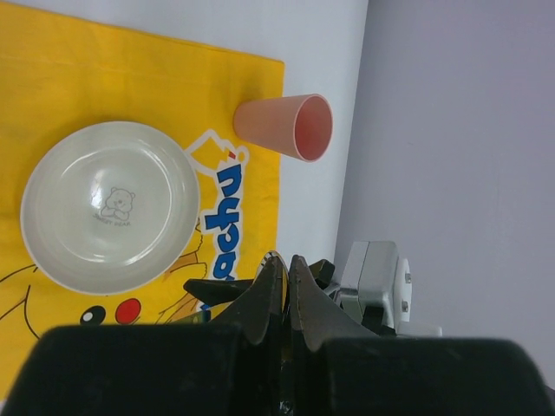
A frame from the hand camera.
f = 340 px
What's the distance to the point at 427,169 from the camera position? [mm] No need to be exact.
Answer:
approximately 709 mm
Would you say the point at 468,23 is behind the point at 88,198, depth-wise, from the camera's view? Reply YES or NO.
Answer:
YES
What's the depth of the point at 259,88 in this frame? [mm] No need to be exact.
Answer:
approximately 520 mm
The point at 324,222 is how far from the camera? [mm] No need to be exact.
Answer:
approximately 761 mm
Say the depth of the point at 61,316. [mm] No need to be exact.
Answer:
approximately 378 mm
Tell me how far into the scene the point at 121,257 sits, measured from the camera. [mm] No need to be exact.
Answer:
approximately 412 mm
